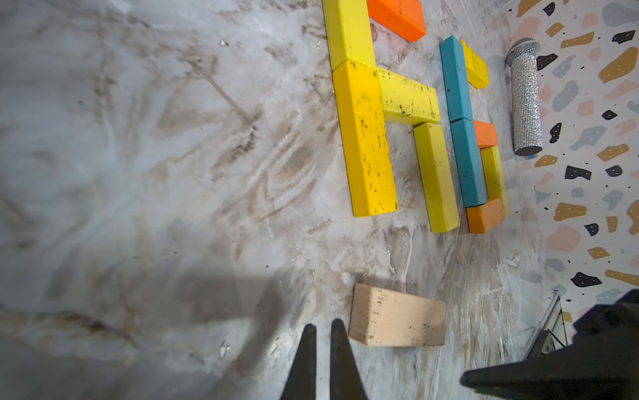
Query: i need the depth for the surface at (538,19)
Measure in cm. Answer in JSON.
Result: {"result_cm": 54.7}
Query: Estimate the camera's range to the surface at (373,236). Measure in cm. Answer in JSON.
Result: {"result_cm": 15.2}
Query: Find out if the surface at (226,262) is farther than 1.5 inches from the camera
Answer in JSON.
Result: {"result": true}
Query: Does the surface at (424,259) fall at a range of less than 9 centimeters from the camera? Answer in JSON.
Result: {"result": false}
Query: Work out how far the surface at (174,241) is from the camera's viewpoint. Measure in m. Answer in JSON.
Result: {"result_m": 0.083}
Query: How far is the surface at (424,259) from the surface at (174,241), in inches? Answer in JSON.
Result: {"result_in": 7.1}
